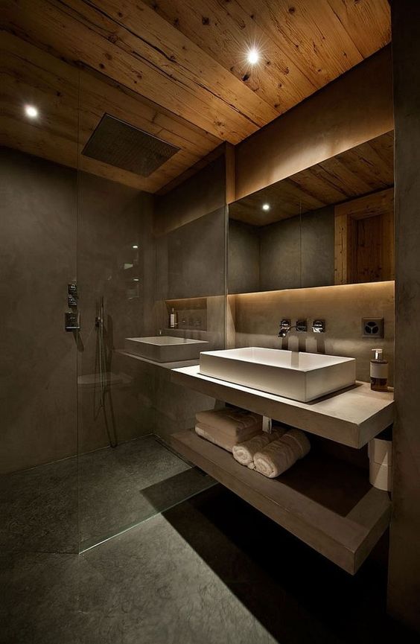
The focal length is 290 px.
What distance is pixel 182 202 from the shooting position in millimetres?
2277

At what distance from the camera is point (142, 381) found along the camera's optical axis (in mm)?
2029

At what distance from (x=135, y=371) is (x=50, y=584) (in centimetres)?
113

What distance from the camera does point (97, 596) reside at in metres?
1.31

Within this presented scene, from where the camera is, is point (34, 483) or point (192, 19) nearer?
point (192, 19)

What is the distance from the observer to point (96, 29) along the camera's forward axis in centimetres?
138

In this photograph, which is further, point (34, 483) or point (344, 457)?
point (34, 483)

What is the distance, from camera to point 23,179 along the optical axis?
7.54 feet

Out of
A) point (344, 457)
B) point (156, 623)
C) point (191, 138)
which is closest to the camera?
point (156, 623)

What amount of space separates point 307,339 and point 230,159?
153cm

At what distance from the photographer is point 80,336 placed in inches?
70.2

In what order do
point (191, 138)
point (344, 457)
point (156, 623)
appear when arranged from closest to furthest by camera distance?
1. point (156, 623)
2. point (344, 457)
3. point (191, 138)

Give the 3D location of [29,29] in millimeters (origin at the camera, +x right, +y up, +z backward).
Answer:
(-871, 1412, -1387)

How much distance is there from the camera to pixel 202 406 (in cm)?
226

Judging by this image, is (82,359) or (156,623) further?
(82,359)

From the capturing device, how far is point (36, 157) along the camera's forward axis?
234 centimetres

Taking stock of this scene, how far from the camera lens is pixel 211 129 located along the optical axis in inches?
82.7

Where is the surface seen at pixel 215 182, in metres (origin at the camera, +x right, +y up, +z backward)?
(0.04, 1.12, -2.31)

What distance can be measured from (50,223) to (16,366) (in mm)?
1208

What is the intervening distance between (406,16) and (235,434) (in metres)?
1.97

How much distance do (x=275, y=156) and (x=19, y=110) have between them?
69.0 inches

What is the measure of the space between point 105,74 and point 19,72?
504 millimetres

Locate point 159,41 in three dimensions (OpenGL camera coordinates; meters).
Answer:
(-0.25, 1.41, -1.44)
